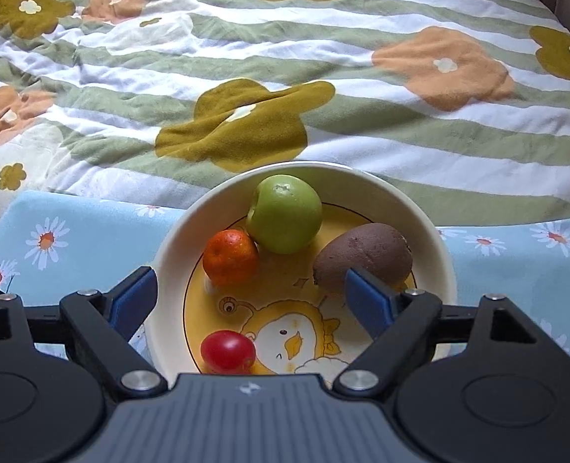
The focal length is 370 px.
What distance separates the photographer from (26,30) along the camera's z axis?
75.6 cm

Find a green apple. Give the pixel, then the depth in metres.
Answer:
(285,214), 0.237 metres

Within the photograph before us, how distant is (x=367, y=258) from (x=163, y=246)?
0.443 ft

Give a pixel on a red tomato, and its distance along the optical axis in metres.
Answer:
[228, 350], 0.216 metres

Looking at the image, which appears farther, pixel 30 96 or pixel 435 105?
pixel 30 96

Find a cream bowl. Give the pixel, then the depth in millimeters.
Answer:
(440, 265), 226 millimeters

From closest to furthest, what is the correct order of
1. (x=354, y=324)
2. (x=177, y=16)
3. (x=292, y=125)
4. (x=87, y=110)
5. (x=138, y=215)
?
1. (x=354, y=324)
2. (x=138, y=215)
3. (x=292, y=125)
4. (x=87, y=110)
5. (x=177, y=16)

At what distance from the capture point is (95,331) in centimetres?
7.2

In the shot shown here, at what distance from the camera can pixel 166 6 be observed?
810 millimetres

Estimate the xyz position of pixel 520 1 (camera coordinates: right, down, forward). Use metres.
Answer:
(0.710, -0.625, 0.756)

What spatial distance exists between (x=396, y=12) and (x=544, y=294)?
2.391 ft

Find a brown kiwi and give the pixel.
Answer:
(363, 257)

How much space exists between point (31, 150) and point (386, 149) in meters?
0.66

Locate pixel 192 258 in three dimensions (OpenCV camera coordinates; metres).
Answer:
(-0.067, 0.021, 0.263)

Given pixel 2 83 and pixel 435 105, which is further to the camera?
pixel 2 83

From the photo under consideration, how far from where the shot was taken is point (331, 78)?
0.63 metres

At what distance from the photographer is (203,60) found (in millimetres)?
701

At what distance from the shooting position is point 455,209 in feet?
1.58

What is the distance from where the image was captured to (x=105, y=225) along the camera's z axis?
0.30 meters

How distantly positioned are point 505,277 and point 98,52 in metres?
0.93

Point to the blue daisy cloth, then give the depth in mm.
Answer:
(80, 223), 303 mm

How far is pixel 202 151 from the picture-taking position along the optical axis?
55.4 centimetres
